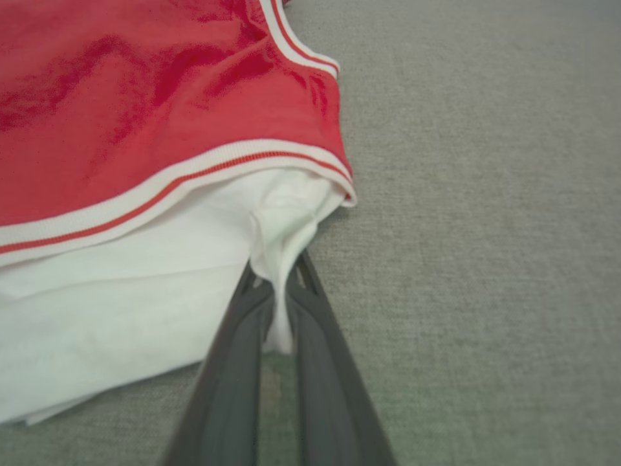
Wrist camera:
- the point at [258, 53] distance from viewpoint (inches): 6.3
- farther from lens, the point at [444, 321] or the point at [429, 142]: point at [429, 142]
- real distance the point at [258, 53] to the point at [444, 321] (inches): 5.9
- depth to the point at [414, 107] (inches): 6.6
- Euclidean distance the point at [414, 107] to the point at [590, 269] (inches): 4.0
- viewer distance to the point at [590, 269] (inches): 4.8
- range to the point at [181, 52] (inches): 6.0
